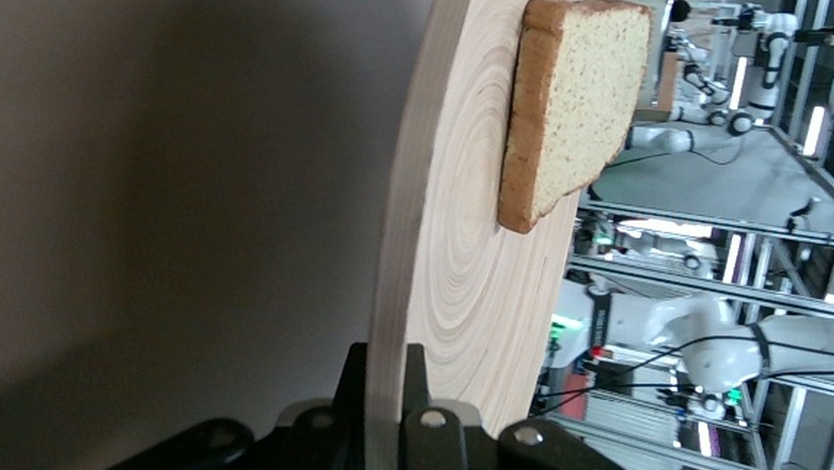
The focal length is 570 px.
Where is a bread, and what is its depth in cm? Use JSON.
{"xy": [585, 47], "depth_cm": 25.8}
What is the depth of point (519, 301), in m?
0.319
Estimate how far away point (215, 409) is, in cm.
21.5
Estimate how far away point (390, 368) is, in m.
0.121
